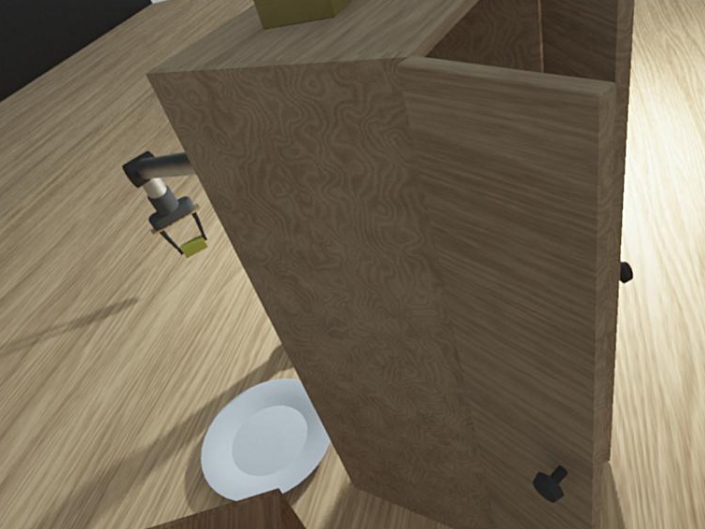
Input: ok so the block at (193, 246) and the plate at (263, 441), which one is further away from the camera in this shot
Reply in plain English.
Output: Of the block at (193, 246) and the plate at (263, 441), the one sitting further away is the block.
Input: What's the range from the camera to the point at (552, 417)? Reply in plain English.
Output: The point at (552, 417) has a depth from the camera of 46.1 centimeters.
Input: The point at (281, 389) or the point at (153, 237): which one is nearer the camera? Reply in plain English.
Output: Checking the point at (281, 389) against the point at (153, 237), the one with less depth is the point at (281, 389).
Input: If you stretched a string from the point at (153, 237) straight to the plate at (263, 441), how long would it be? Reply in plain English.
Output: A straight line from the point at (153, 237) to the plate at (263, 441) would be 97.1 centimeters long.
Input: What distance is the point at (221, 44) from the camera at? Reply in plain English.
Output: The point at (221, 44) appears at a camera distance of 50.9 centimeters.
